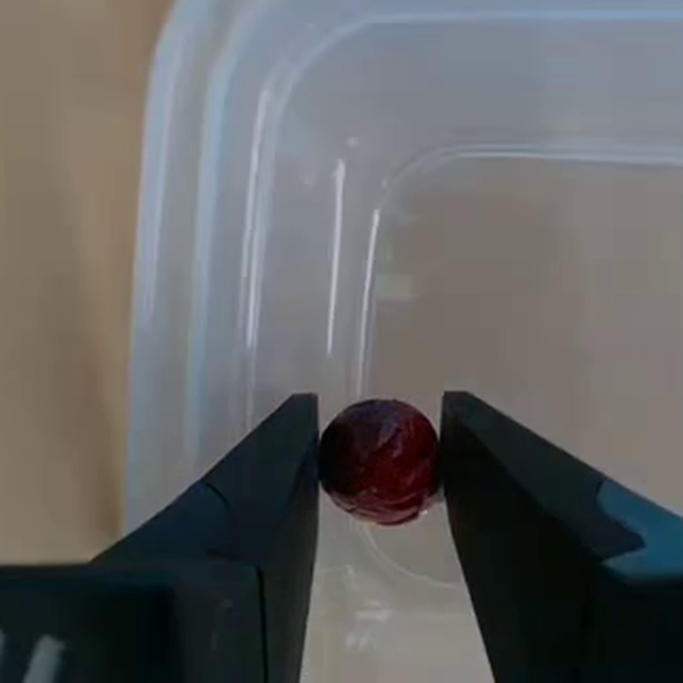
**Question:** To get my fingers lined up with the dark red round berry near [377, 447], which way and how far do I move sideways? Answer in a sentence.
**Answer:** The lateral shift required before the jaws line up with the dark red round berry near [377, 447] is 2 mm left.

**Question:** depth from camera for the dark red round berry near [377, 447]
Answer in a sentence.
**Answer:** From where the picture was taken, the dark red round berry near [377, 447] is about 96 mm away.

